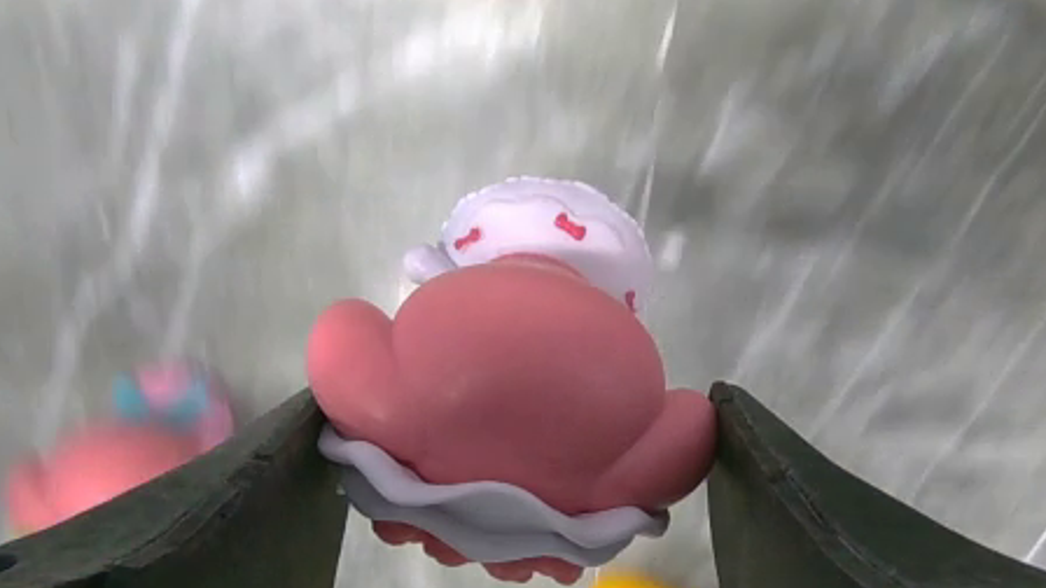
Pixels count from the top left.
A grasp on the pink toy at 507,430 requires a jaw opening of about 46 mm.
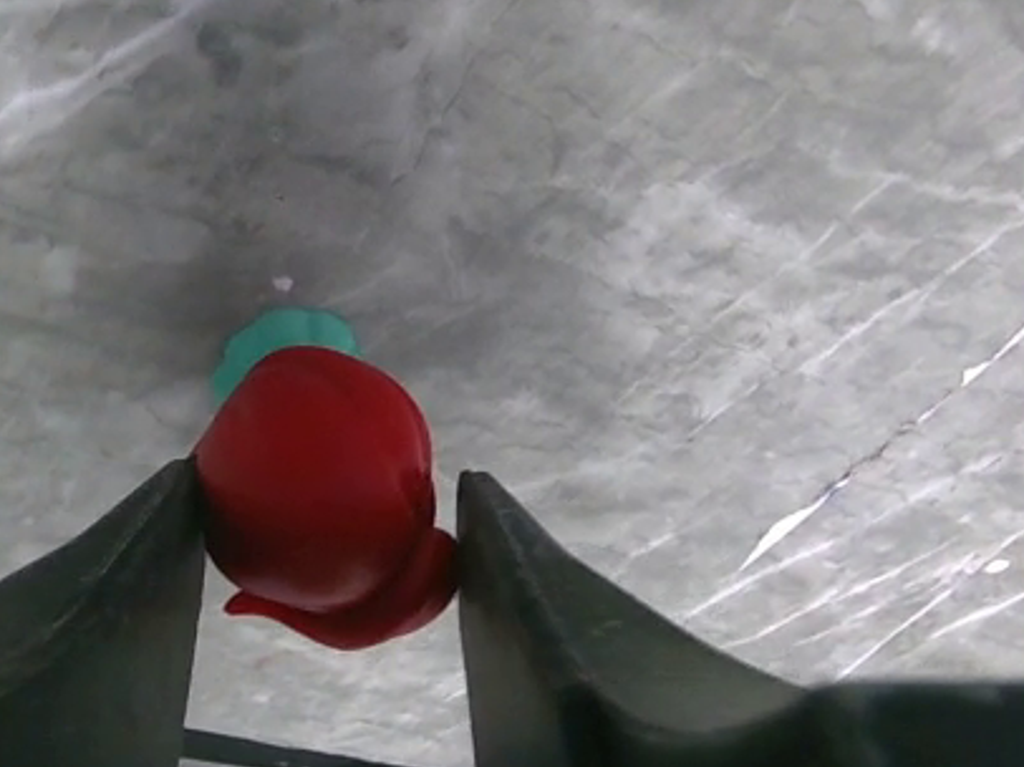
A grasp on the red toy requires a jaw opening of about 31 mm.
